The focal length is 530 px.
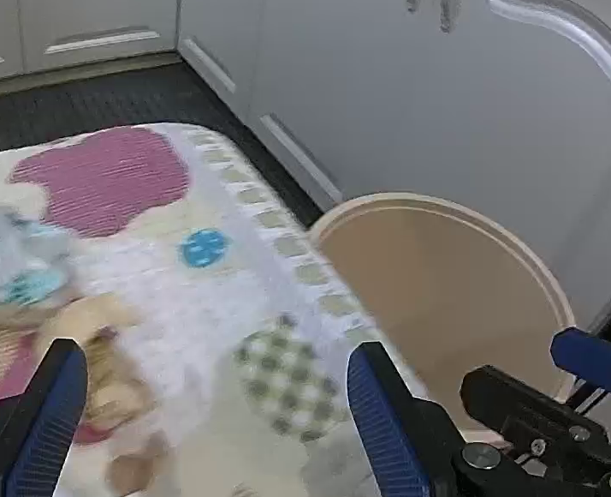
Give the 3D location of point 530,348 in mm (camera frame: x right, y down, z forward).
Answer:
(226, 98, 485)

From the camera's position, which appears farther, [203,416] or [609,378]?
[203,416]

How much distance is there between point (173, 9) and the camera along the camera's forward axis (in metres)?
1.39

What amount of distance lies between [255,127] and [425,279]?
0.76 metres

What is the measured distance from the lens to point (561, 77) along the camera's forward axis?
56.0 cm

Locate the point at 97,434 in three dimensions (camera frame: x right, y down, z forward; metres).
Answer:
(-0.096, 0.090, 0.226)

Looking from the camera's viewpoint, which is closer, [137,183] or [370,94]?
[137,183]

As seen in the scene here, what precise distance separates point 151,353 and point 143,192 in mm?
132

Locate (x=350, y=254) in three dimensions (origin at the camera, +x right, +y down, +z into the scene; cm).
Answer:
(4.4, 0.6, 51.9)

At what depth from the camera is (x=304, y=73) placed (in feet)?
3.29

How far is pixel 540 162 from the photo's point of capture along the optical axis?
24.66 inches

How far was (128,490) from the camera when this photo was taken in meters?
0.21

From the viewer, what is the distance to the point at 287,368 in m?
0.28

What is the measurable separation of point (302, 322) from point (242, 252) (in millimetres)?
62

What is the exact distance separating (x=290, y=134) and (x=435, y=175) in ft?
1.36

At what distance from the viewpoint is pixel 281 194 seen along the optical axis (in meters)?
1.15

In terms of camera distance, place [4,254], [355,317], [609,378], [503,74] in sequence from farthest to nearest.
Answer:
[503,74] → [355,317] → [4,254] → [609,378]

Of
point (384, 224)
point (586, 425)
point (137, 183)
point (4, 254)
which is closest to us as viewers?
point (586, 425)

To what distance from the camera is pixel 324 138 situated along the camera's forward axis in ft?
3.31

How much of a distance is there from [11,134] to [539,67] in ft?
3.86

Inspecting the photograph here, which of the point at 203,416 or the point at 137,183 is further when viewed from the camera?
the point at 137,183

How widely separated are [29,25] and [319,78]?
83.1 centimetres

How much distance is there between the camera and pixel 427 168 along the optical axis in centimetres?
80.5
